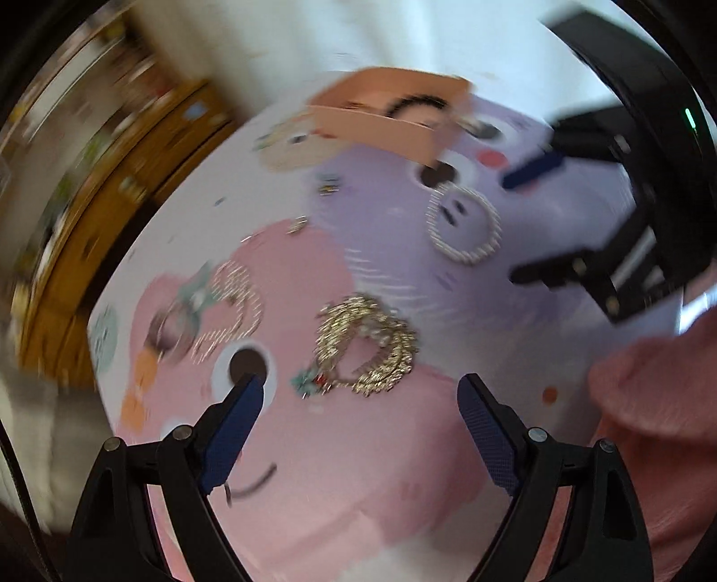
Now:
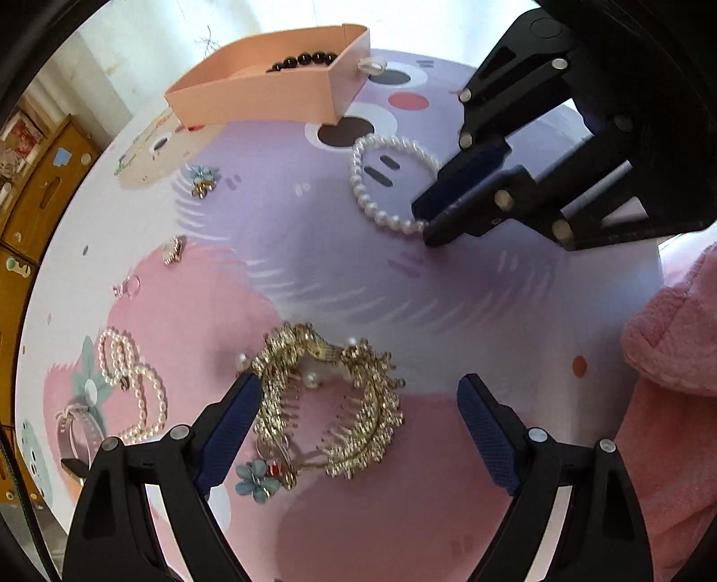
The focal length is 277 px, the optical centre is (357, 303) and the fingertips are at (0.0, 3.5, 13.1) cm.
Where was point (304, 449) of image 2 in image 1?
[343, 372]
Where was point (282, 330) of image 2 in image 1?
[358, 297]
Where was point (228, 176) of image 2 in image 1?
[348, 186]
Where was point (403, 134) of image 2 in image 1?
[478, 188]
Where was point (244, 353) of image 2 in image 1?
[327, 304]
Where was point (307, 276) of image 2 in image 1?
[381, 269]
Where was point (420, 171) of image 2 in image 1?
[481, 220]
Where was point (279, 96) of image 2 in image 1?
[395, 135]
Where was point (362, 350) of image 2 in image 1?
[403, 325]
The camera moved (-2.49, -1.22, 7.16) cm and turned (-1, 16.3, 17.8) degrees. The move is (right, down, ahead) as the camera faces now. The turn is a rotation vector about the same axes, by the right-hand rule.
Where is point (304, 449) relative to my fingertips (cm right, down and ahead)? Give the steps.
Match in image 1: (343, 372)
Lens distortion: too large to triangulate
Estimated depth: about 11.2 cm
Right of the camera: about -2.4 cm
Down from the camera: about 6.7 cm
From the fingertips = (right, down, depth) - fingertips = (-2.4, 6.7, 11.2) - (0.0, 3.5, 13.1) = (-2.4, 3.2, -1.9) cm
Would the fingertips close on that exact spot? no
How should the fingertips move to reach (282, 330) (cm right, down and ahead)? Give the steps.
Match in image 1: (358, 297)
Lens distortion: small
Without the rotation = (358, 297) rotated by (1, -16.3, -17.8) degrees = (276, 304)
Disparity in y = 304 - 330 = -26 px
Pixels from centre = 304 - 303 = 1 px
Depth = (focal length * move down - pixels from centre * move ahead) / disparity = (277 * (-1.22) - 1 * 7.16) / (-26) = (-337.94 - 7.16) / (-26) = -345.1 / (-26) = 13.3 cm
Right of the camera = (x - centre x) * depth / focal length = (282 - 357) * 13.3 / 277 = -3.6 cm
Down from the camera = (y - centre y) * depth / focal length = (330 - 303) * 13.3 / 277 = 1.3 cm
From the fingertips = (right, down, depth) - fingertips = (-3.6, 1.3, 13.3) - (0.0, 3.5, 13.1) = (-3.6, -2.2, 0.2) cm
Would the fingertips close on that exact spot? no
